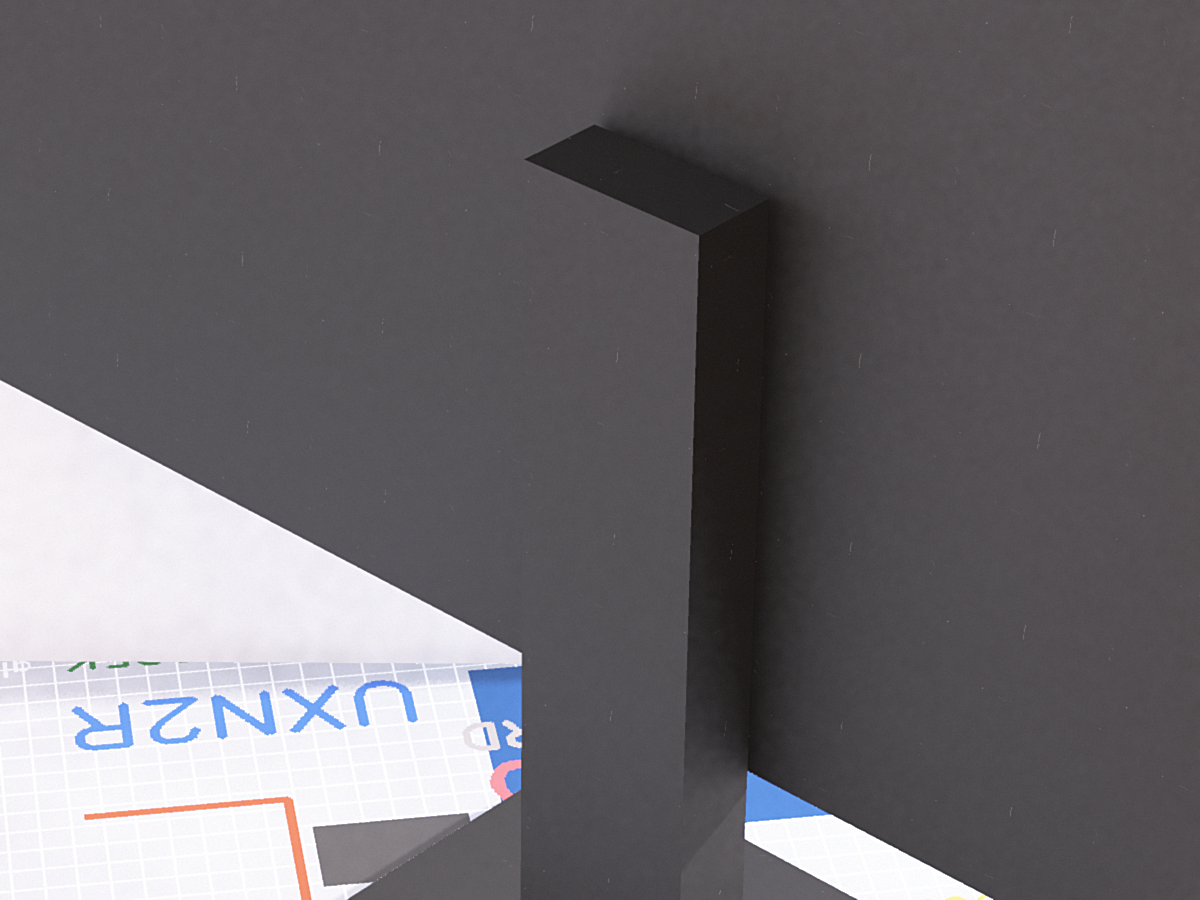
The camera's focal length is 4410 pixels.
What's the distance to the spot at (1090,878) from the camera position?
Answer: 104.9 cm.
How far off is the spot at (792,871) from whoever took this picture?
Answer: 125.7 cm.
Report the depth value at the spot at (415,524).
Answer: 117.4 cm.
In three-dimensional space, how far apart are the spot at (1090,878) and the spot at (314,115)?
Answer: 28.2 cm.
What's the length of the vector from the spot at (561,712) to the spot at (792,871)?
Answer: 16.1 cm.
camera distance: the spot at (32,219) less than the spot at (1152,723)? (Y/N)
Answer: N.
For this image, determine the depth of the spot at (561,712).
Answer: 111.9 cm.
